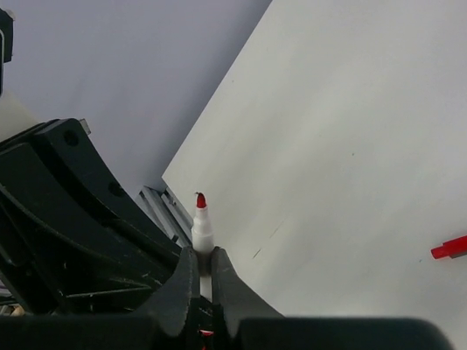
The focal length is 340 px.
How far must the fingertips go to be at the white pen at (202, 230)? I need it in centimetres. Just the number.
2.1
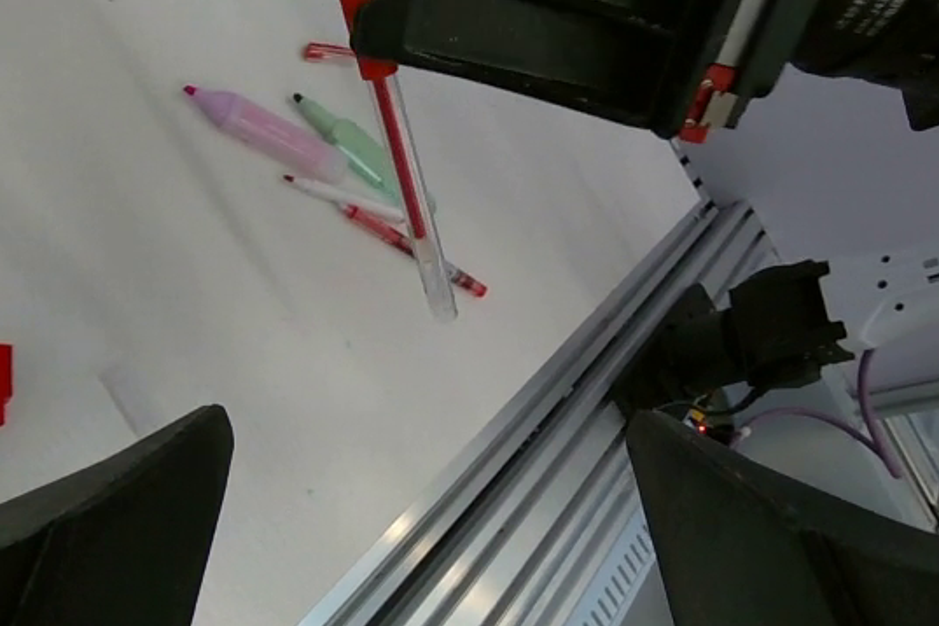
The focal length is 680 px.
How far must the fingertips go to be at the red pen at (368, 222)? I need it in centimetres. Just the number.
29.9
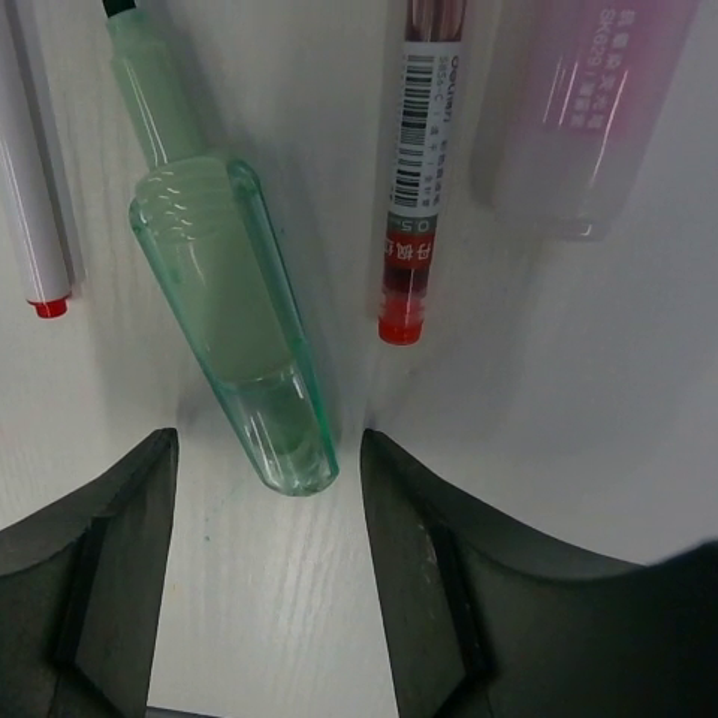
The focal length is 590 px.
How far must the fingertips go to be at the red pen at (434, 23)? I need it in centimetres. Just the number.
9.7
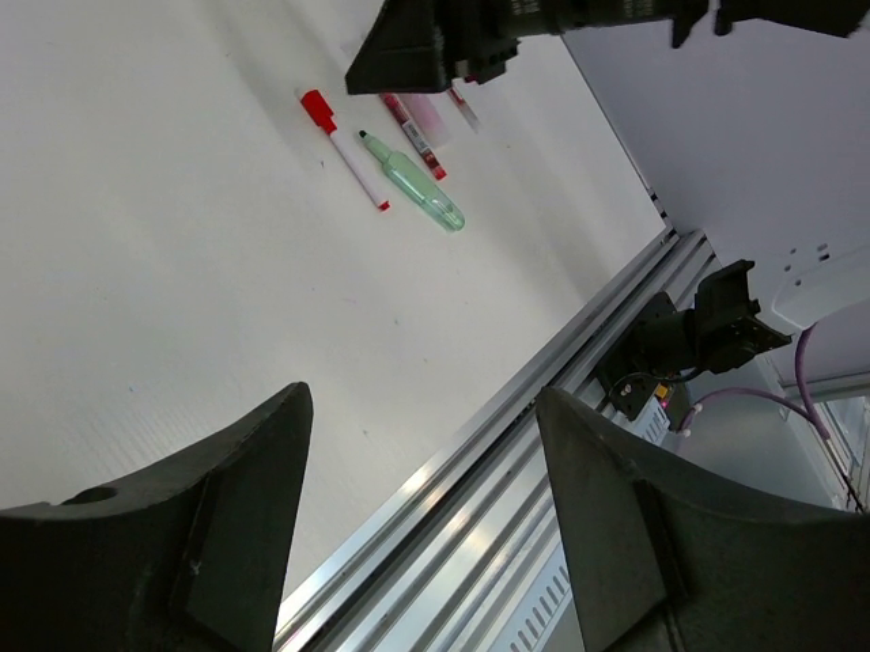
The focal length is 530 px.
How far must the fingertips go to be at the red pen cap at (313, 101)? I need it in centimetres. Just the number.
33.7
